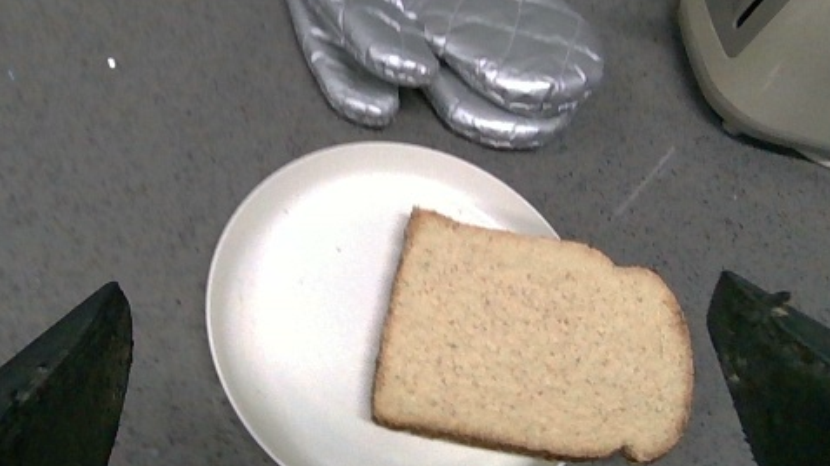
Someone wants to drag the bread to the toaster. Do they drag it right or left in the picture?
right
Quick check: is the bread more than 200 millimetres wide? (Y/N)
N.
On the screen, to get to the bread, which vertical direction does the toaster need to take?
down
